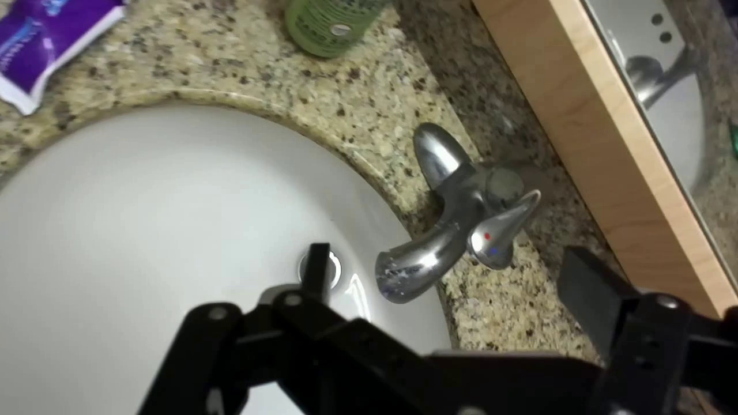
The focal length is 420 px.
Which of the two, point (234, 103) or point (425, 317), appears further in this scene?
point (425, 317)

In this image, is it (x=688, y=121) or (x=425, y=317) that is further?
(x=688, y=121)

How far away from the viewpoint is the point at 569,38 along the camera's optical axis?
0.896 ft

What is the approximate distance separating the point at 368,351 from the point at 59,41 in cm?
28.9

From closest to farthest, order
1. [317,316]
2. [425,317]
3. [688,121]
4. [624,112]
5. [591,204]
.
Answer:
[317,316] → [624,112] → [591,204] → [425,317] → [688,121]

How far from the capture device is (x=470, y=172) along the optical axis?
350 millimetres

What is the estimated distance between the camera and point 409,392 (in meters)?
0.075

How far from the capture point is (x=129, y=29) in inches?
11.70

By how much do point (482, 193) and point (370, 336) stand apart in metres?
0.250

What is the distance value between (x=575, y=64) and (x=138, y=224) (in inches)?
14.63

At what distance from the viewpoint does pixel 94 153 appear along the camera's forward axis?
316 mm

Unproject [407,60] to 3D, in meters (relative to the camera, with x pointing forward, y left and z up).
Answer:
(0.390, -0.036, 0.138)

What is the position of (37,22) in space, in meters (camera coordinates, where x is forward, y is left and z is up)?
(0.252, 0.197, 0.111)

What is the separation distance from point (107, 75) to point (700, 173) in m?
0.713

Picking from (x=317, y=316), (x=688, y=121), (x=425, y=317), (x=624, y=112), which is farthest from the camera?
(x=688, y=121)

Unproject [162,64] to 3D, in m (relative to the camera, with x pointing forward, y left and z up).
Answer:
(0.304, 0.148, 0.104)

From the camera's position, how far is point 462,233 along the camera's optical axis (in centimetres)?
29.8

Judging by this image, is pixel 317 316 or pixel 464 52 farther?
pixel 464 52

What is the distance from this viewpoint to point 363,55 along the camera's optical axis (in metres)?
0.374

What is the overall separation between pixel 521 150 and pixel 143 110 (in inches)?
11.91

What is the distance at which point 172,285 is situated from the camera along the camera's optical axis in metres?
0.402

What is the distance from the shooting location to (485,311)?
392 mm

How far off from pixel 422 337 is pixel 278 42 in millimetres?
311
